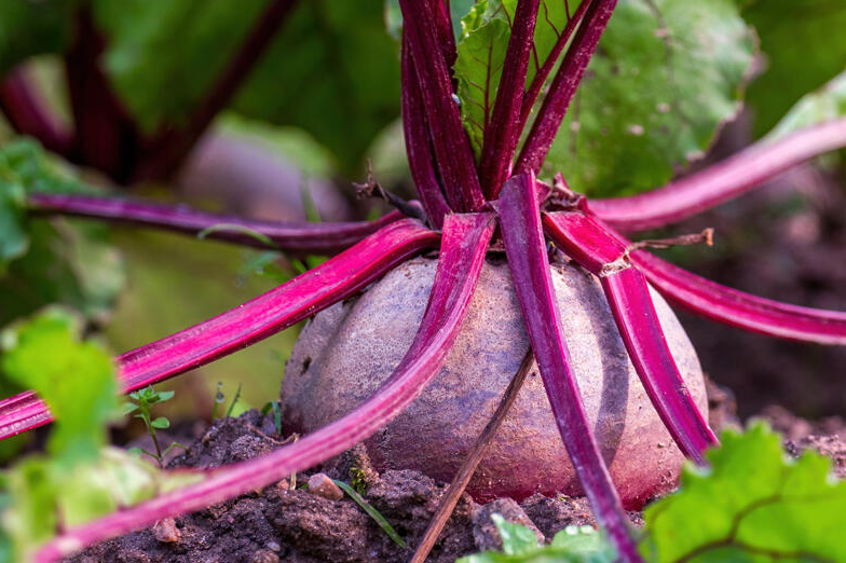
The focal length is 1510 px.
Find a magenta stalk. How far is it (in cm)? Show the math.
Position in the image: (335, 434)
Opposite edges: (40, 562), (492, 234)
Size in the image = sqrt((492 - 40)^2 + (562 - 234)^2) = 558 px
True size: about 10.4 cm
Distance = focal length * true size / size in the image = 1510 * 10.4 / 558 = 28.1 cm
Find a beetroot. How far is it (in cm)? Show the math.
Position in the image: (480, 385)
Opposite edges: (295, 356), (705, 406)
Size in the image = sqrt((705 - 295)^2 + (406 - 356)^2) = 413 px
True size: about 8.7 cm
Distance = focal length * true size / size in the image = 1510 * 8.7 / 413 = 31.8 cm
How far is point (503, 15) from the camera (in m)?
0.317
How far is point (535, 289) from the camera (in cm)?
31.2
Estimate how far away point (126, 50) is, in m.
0.500
